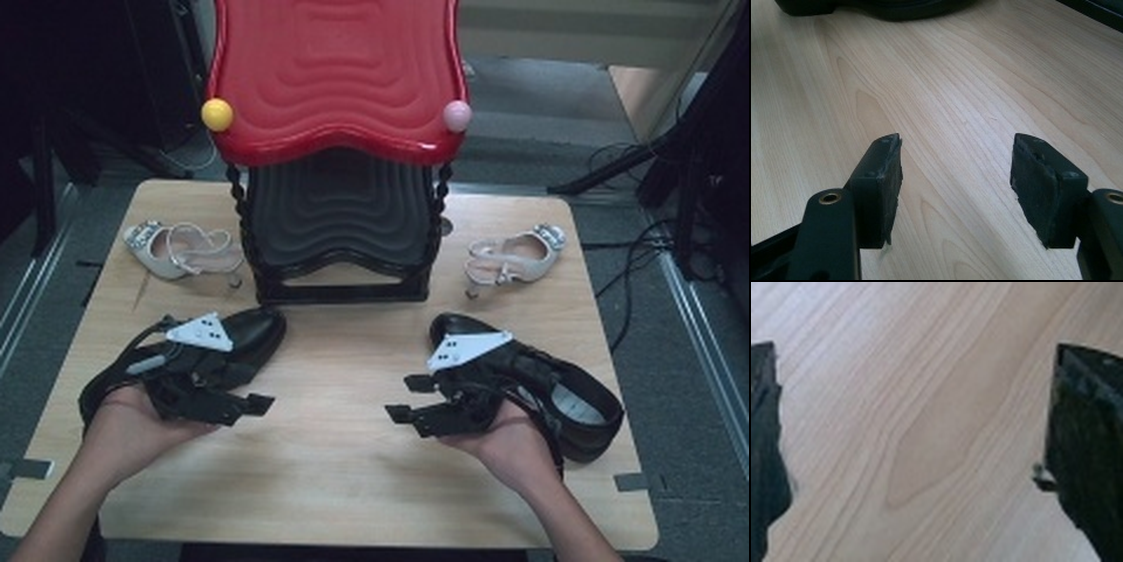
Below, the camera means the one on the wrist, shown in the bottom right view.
The surface at (1062, 515) is how far from the surface at (928, 373)?
A: 2.0 cm B: 3.0 cm C: 4.6 cm D: 7.0 cm
D
If I drew a straight line from the surface at (964, 524) to the surface at (802, 384), how long would it be?
A: 11.7 cm B: 7.4 cm
B
How far is the surface at (973, 479) from the surface at (1006, 546)?
A: 10.8 cm B: 2.5 cm C: 5.2 cm
B
Where along the depth axis is the surface at (841, 507), counting from the camera?
A: 11.3 cm B: 20.1 cm
B
Quick one: depth of the surface at (1006, 546)?
A: 13.8 cm B: 34.2 cm C: 21.7 cm D: 8.8 cm
C
Tell me the distance from the viewpoint to the surface at (928, 373).
A: 11.9 cm B: 22.7 cm C: 82.2 cm D: 43.2 cm
B
Estimate the camera's range to the surface at (964, 524).
A: 68.4 cm B: 21.4 cm C: 46.4 cm D: 31.5 cm
B
Along the viewing direction, how far away is the surface at (802, 384)?
A: 20.9 cm B: 12.7 cm
A
